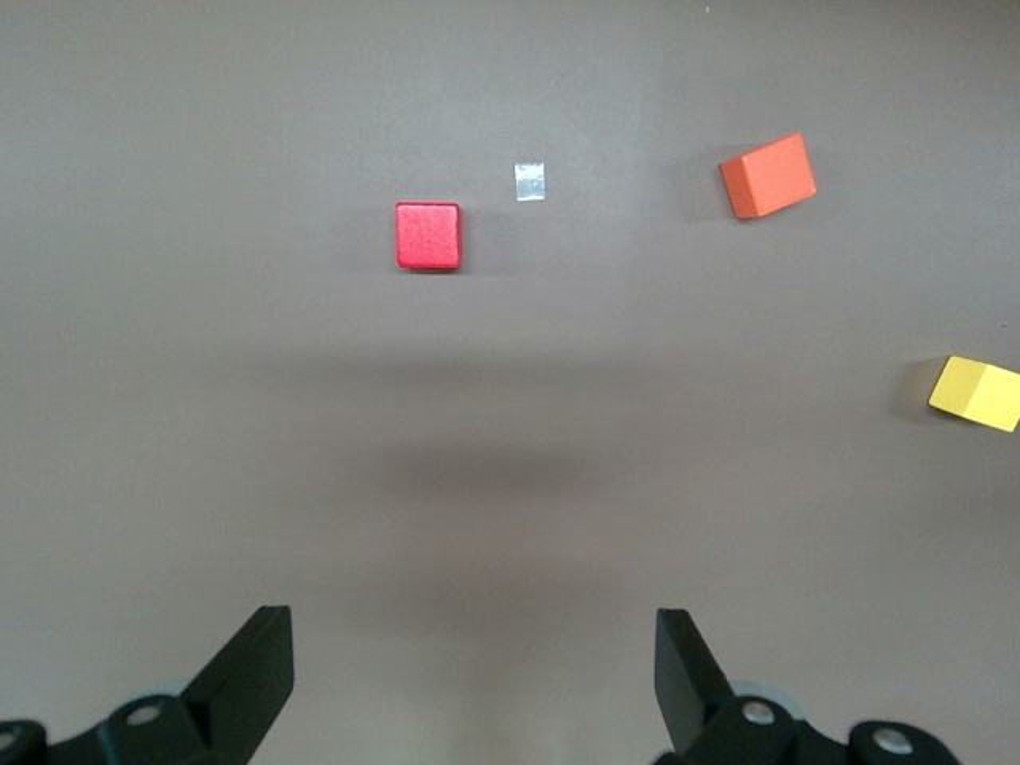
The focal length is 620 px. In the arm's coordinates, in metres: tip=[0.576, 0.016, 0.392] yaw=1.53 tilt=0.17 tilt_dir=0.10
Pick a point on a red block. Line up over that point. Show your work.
Red block: pixel (426, 223)
Spot straight below the gripper: (491, 346)
Offset right in the image ≈ -0.048 m
Offset up in the image ≈ 0.107 m
Image right, in the arm's axes = (cos(yaw), sin(yaw)) = (cos(1.53), sin(1.53)) = (0.041, 0.999)
Image up, in the arm's axes = (-sin(yaw), cos(yaw)) = (-0.999, 0.041)
Move = offset right * image right + offset up * image up = -0.048 * (0.041, 0.999) + 0.107 * (-0.999, 0.041) = (-0.109, -0.044) m
New position = tip + move = (0.576, 0.016) + (-0.109, -0.044) = (0.467, -0.028) m
Length of the move = sqrt((-0.109)^2 + (-0.044)^2) = 0.118 m
Already lined up (within 0.02 m)? 0.118 >= 0.02, so no
